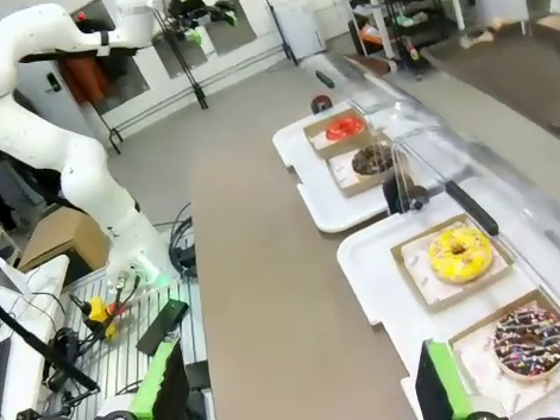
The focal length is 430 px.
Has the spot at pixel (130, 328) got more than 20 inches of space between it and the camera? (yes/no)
Yes
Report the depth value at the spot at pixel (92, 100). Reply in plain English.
Roughly 160.0 inches.
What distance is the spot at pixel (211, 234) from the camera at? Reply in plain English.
Roughly 36.0 inches from the viewpoint.
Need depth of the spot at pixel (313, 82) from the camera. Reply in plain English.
Depth: 142.9 inches.
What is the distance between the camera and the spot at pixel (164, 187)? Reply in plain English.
124.9 inches.
